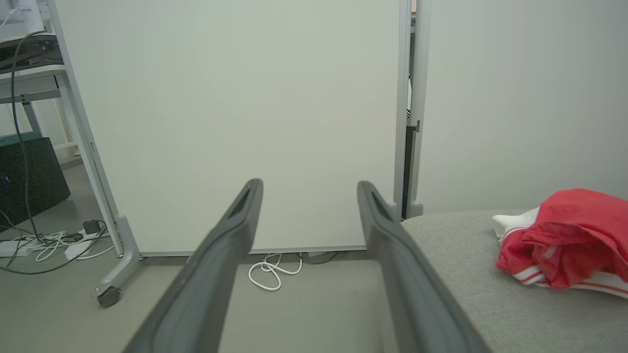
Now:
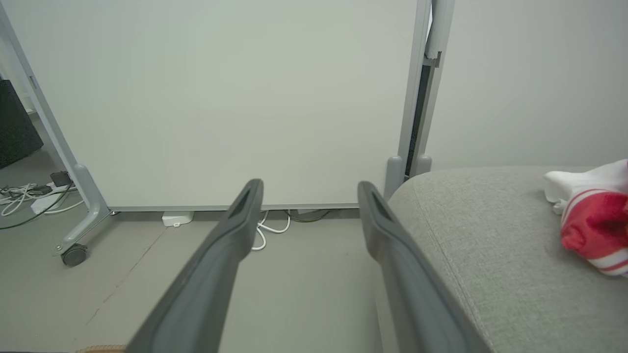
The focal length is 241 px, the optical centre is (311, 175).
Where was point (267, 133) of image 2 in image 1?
[284, 186]
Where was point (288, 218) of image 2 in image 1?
[300, 261]
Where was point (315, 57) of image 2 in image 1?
[322, 128]
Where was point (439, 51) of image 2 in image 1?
[418, 119]
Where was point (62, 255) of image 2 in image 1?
[99, 296]
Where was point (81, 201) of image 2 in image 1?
[111, 247]
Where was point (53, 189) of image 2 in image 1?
[84, 236]
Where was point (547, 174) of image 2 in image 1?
[493, 217]
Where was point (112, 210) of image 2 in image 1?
[141, 255]
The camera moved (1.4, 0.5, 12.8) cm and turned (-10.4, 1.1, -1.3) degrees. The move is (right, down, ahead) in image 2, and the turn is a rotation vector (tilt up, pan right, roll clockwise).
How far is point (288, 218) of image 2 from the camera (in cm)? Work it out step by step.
In image 1: (300, 261)
Lens distortion: small
Corrected for the turn = (300, 261) rotated by (10.4, -1.1, 1.3) degrees = (295, 214)
Shift in x = 295 - 288 = 7 px, too small to triangulate
Estimated depth ≈ 81.8 cm
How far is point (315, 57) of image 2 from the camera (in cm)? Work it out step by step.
In image 1: (322, 128)
Lens distortion: small
Corrected for the turn = (322, 128) rotated by (10.4, -1.1, 1.3) degrees = (319, 81)
Shift in y = 81 - 57 = 24 px
Pixels from centre = 81 - 175 = -94 px
Depth = (focal length × move down - pixels from centre × move ahead) / shift = (241 × 0.5 - (-94) × 12.8) / 24 = (120.5 - (-1203.2)) / 24 = 1323.7 / 24 = 55.2 cm
